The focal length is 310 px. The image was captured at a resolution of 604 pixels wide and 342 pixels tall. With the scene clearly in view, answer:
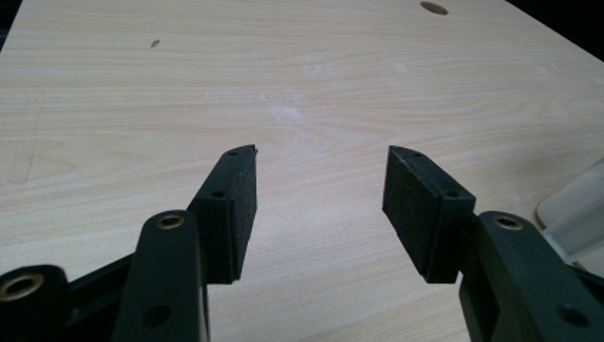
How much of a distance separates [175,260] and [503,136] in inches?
13.52

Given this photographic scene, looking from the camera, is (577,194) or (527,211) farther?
(527,211)

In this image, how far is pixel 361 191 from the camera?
0.741 feet

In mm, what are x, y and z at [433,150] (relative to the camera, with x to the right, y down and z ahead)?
(117, -19, 273)

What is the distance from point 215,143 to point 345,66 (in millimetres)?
181

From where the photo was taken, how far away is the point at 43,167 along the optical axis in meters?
0.186

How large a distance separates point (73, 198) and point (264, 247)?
0.114 m

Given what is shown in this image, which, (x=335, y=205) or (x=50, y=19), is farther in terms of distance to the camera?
(x=50, y=19)

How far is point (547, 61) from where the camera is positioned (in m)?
0.466

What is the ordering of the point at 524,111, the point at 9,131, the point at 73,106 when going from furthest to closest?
the point at 524,111 > the point at 73,106 > the point at 9,131

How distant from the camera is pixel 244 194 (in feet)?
0.300

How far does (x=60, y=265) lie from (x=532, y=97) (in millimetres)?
485

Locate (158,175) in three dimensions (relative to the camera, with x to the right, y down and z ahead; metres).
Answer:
(-0.093, 0.003, 0.199)

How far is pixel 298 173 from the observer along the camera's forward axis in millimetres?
225

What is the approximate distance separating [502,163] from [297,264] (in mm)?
221

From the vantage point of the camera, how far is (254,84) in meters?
0.280

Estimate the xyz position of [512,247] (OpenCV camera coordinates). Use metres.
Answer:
(0.044, 0.016, 0.064)

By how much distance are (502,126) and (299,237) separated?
0.265 metres

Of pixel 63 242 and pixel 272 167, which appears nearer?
pixel 63 242

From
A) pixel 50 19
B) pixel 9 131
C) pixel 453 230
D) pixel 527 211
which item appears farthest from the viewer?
pixel 50 19

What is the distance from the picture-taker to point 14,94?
0.715ft

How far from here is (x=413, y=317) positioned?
17.4 centimetres

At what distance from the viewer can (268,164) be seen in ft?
0.736
